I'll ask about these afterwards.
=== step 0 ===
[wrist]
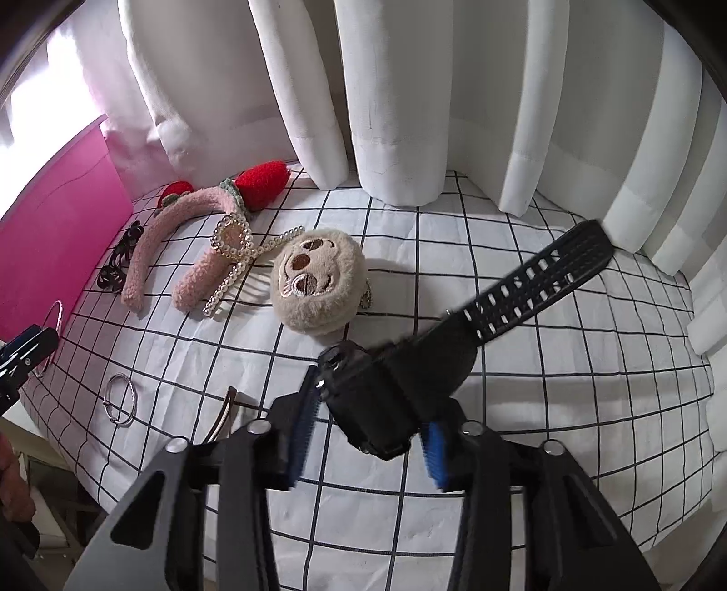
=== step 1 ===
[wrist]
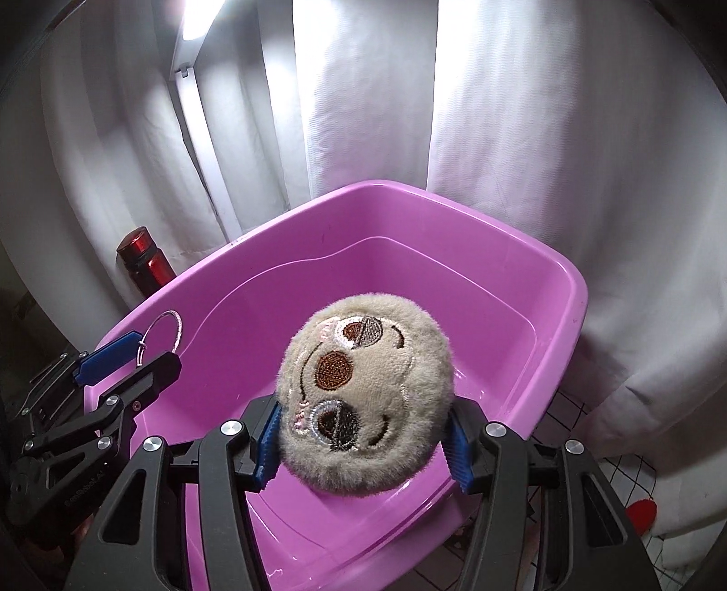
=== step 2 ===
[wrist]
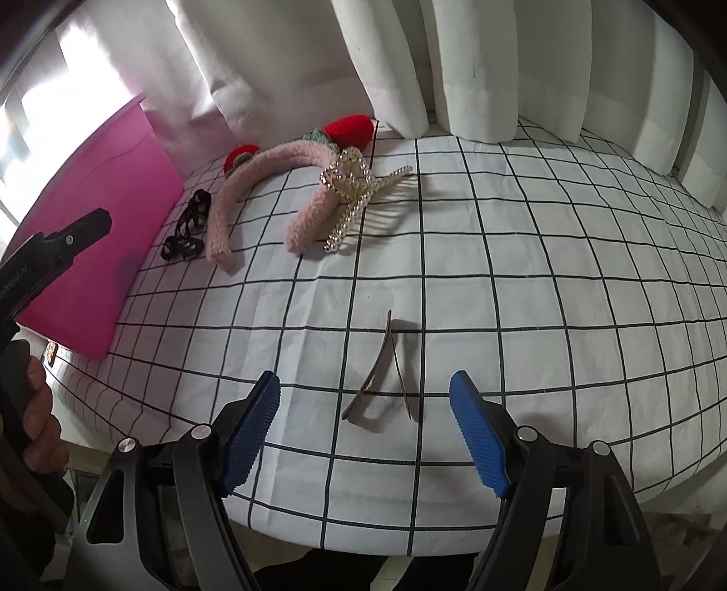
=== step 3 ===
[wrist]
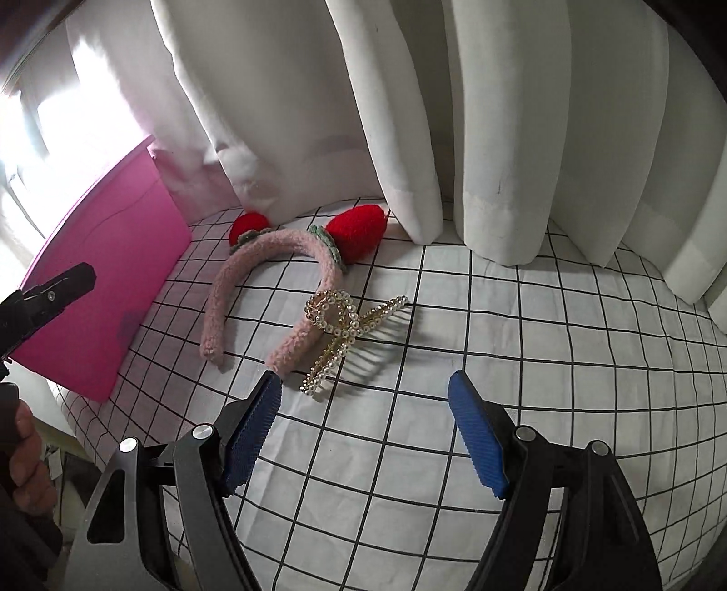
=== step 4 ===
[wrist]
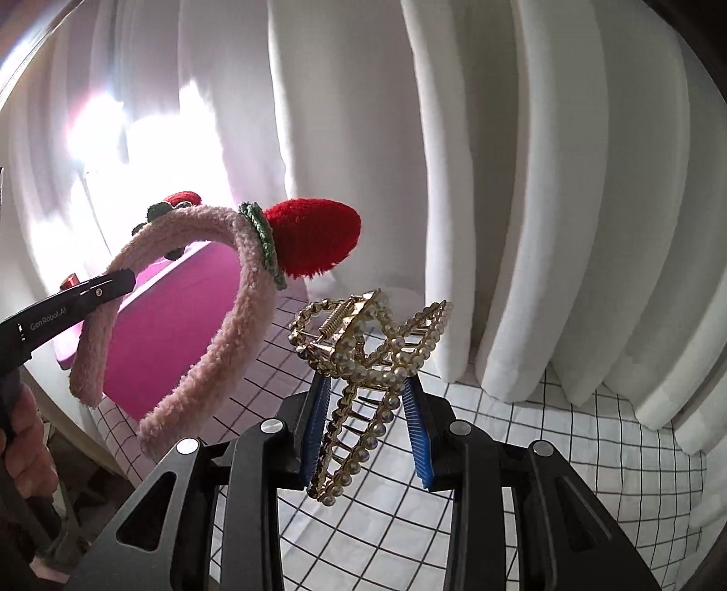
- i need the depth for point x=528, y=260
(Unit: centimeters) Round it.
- 20 cm.
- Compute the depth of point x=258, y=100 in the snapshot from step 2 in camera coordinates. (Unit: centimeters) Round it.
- 25 cm.
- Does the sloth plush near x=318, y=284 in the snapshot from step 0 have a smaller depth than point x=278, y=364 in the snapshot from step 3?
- Yes.
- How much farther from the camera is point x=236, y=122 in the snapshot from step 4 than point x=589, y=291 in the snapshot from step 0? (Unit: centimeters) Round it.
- 13 cm.
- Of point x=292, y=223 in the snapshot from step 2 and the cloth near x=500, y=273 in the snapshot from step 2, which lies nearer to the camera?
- The cloth near x=500, y=273 in the snapshot from step 2.
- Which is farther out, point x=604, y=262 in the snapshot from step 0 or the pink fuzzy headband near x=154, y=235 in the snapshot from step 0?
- The pink fuzzy headband near x=154, y=235 in the snapshot from step 0.
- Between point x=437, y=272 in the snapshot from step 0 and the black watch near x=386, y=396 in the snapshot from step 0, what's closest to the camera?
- The black watch near x=386, y=396 in the snapshot from step 0.
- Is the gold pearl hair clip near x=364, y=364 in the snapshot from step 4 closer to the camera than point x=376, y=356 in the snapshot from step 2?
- Yes.
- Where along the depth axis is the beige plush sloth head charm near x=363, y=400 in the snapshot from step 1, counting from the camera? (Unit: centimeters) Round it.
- 8 cm.
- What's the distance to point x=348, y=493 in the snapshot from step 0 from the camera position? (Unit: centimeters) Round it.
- 13 cm.
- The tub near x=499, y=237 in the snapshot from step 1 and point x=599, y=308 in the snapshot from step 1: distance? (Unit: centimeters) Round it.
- 14 cm.
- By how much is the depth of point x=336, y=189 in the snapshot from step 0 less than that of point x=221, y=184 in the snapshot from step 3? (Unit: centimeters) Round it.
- 9 cm.
